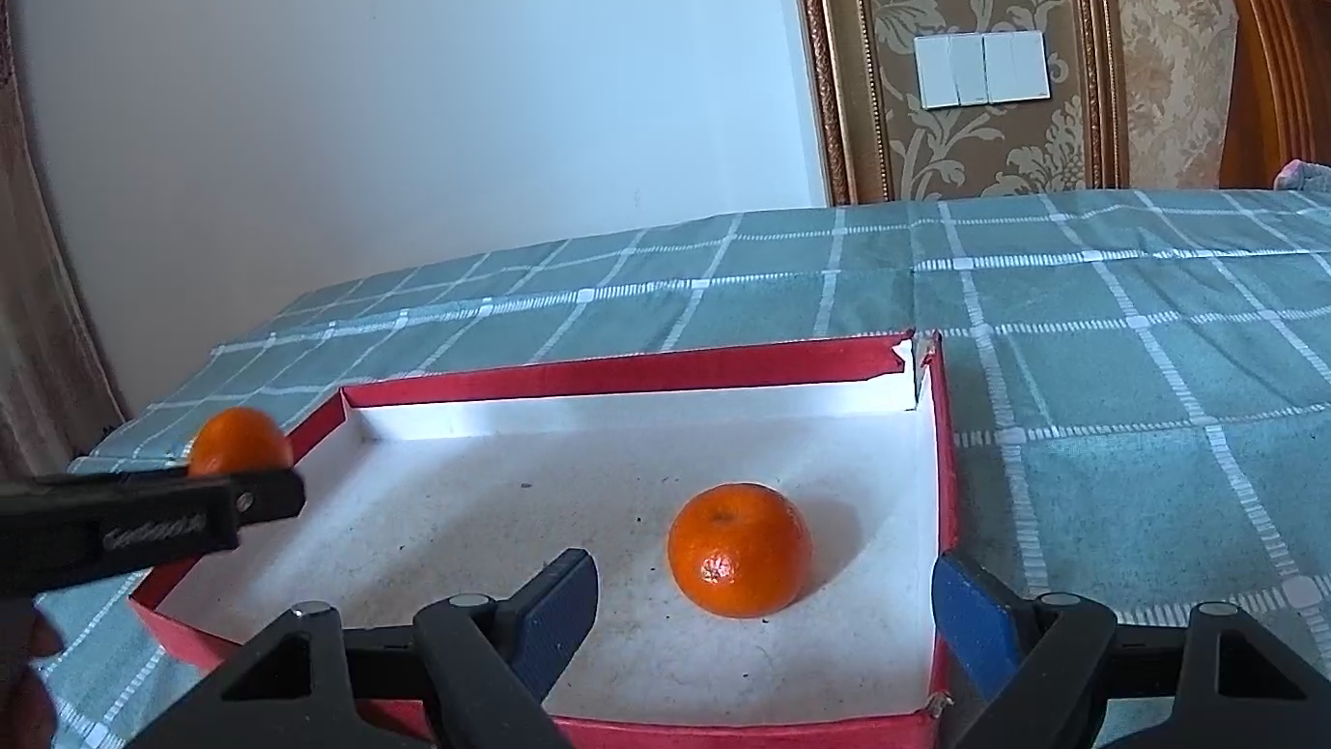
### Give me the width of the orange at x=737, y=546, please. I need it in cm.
Roughly 4.5 centimetres.

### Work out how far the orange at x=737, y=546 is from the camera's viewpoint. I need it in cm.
21.0 centimetres.

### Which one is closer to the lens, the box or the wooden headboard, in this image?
The box, I think.

